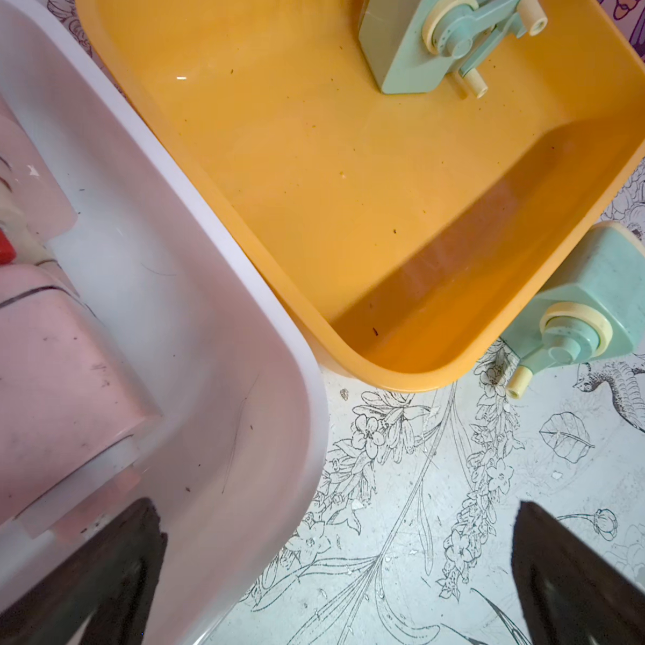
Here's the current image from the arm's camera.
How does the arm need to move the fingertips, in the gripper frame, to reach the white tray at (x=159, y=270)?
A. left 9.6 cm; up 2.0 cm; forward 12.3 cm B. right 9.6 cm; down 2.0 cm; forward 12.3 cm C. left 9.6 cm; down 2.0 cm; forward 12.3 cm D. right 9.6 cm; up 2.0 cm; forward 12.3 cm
A
